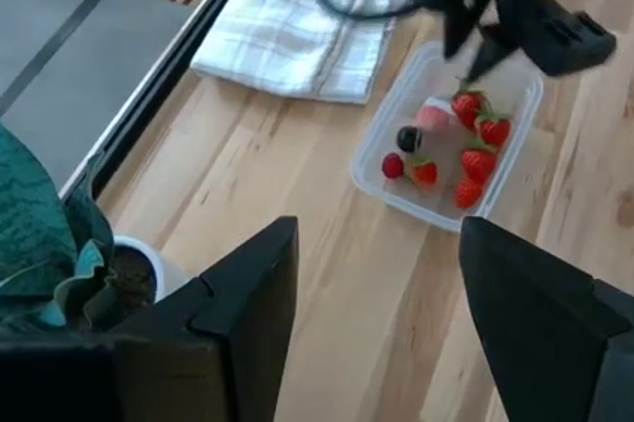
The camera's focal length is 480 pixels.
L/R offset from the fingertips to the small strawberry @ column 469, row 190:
97 millimeters to the right.
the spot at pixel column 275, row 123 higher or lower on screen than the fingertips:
Higher.
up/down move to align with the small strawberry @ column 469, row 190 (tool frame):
116 millimeters down.
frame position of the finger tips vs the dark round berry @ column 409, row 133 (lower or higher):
Lower.
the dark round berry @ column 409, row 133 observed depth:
464 millimeters.
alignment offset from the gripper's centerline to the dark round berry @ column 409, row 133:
50 millimeters to the right; 81 millimeters down.
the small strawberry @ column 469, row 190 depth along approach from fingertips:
292 millimeters.
